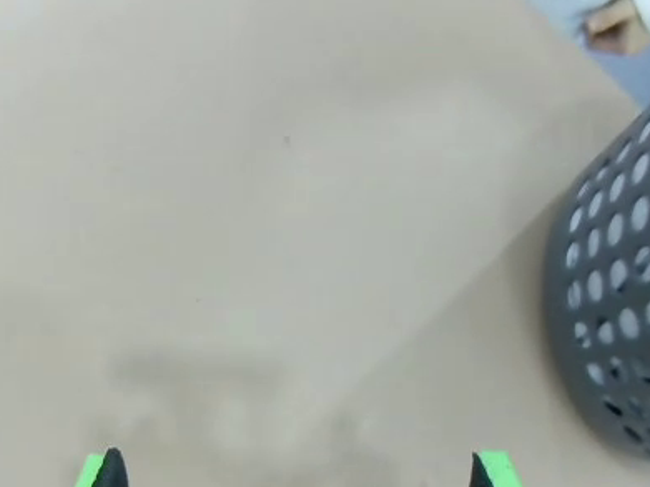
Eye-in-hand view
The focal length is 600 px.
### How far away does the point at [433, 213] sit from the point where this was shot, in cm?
31.9 cm

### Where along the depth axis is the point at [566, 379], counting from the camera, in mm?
302 mm

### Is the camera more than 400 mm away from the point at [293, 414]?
No

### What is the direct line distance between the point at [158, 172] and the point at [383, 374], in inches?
5.9 in

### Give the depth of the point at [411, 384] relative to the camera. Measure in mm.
293 mm

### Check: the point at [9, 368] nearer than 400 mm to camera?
Yes

